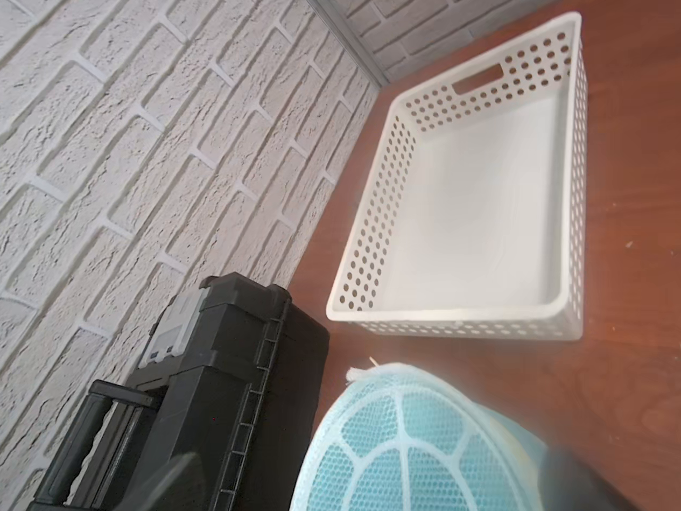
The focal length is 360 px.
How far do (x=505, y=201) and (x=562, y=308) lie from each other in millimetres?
186

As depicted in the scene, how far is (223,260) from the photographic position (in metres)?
0.677

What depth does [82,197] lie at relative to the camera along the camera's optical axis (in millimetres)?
559

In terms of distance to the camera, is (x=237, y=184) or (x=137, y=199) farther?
(x=237, y=184)

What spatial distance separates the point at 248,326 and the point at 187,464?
1.167 feet

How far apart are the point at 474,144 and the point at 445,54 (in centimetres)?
37.2

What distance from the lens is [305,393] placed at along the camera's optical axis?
18.82 inches

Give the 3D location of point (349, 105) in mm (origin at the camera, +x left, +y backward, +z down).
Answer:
(-25, -831, -318)

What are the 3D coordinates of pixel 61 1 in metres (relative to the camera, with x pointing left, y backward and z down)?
(0.378, -0.539, -0.326)

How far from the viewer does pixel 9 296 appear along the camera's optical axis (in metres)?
0.506

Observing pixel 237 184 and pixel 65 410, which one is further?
pixel 237 184

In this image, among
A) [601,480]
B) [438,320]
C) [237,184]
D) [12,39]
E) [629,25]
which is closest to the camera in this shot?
[601,480]

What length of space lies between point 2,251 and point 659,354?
2.338 feet

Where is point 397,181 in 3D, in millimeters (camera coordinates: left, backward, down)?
(-85, -524, -101)

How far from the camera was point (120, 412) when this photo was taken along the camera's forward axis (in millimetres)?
445

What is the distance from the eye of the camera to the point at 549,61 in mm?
421

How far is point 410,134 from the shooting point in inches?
21.78

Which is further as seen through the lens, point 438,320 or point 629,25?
point 629,25

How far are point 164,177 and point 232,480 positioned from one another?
445 millimetres

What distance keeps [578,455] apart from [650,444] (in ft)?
0.155

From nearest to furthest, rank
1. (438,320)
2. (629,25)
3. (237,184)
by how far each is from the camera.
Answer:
1. (438,320)
2. (629,25)
3. (237,184)

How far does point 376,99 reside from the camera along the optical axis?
0.854 metres

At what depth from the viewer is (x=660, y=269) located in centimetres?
26.9
